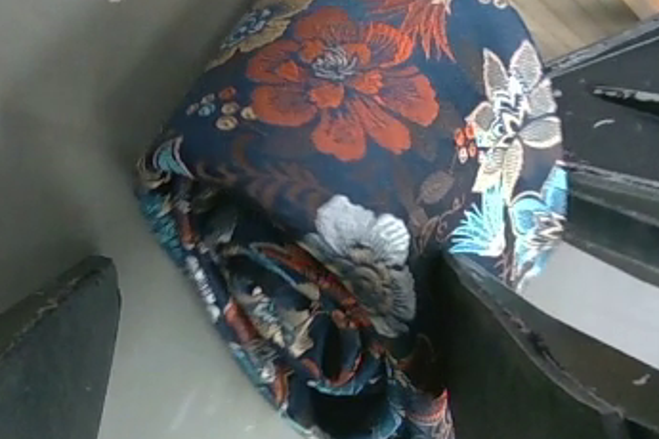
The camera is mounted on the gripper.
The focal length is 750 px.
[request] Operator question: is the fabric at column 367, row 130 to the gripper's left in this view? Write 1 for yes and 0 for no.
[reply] 0
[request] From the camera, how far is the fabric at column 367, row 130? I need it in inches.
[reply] In camera coordinates, the fabric at column 367, row 130 has a depth of 4.9in.
